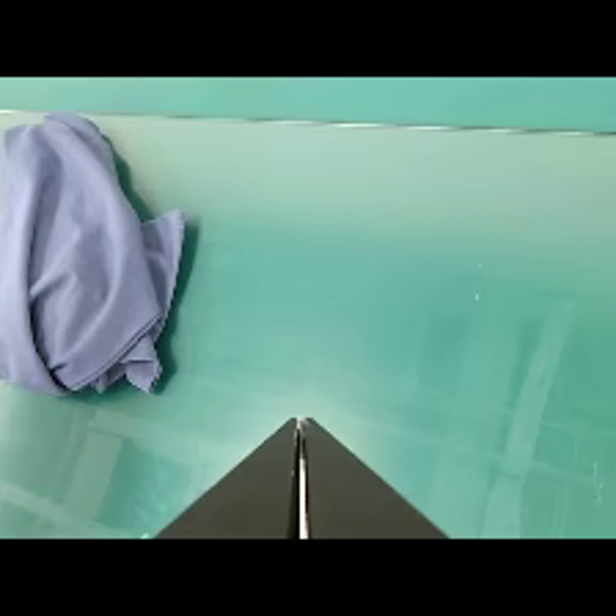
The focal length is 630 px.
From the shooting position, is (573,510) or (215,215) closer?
(573,510)

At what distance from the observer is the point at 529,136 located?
1.680 ft

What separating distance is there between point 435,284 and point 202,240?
222 millimetres

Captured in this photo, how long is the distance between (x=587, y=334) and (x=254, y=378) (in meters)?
0.25

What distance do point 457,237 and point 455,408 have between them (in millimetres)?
140

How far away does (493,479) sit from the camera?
1.429 feet

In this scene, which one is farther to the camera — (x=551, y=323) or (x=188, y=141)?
(x=188, y=141)

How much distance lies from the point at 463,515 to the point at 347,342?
15.7 centimetres

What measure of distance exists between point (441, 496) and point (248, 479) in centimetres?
35.2

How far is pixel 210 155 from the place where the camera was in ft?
2.04

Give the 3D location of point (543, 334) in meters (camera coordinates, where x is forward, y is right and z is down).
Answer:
(0.459, 0.200, -0.006)

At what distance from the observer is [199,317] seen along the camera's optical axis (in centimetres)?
56.6

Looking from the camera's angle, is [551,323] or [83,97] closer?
[551,323]

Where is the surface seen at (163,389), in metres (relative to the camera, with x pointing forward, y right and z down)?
(0.554, -0.091, 0.041)

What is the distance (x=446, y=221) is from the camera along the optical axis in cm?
51.4

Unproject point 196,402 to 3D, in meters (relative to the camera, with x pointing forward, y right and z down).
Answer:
(0.538, -0.060, 0.052)

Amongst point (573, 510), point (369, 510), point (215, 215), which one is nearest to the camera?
point (369, 510)

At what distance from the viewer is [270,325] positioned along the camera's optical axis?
1.768 feet

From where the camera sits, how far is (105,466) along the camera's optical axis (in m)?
0.55

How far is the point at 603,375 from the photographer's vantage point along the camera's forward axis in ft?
1.42

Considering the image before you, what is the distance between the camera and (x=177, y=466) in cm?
52.3

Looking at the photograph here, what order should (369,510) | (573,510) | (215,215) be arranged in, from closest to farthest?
(369,510)
(573,510)
(215,215)

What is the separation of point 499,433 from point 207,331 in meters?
0.26
